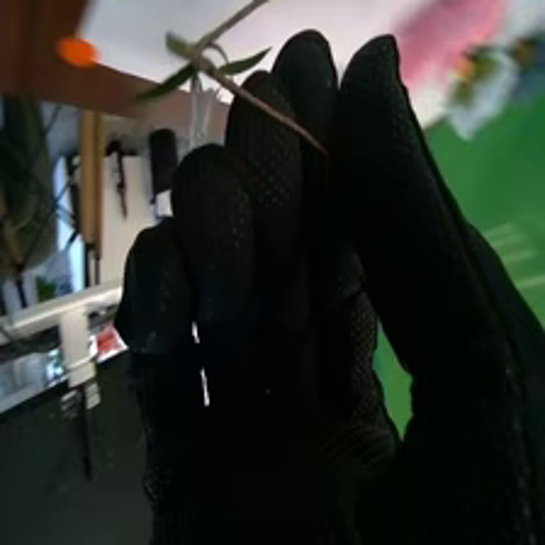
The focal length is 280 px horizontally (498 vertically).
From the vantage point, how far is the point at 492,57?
0.730ft

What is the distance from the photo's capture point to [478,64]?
0.750 feet

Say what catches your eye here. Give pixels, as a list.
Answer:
- thin leafy stem (217,74)
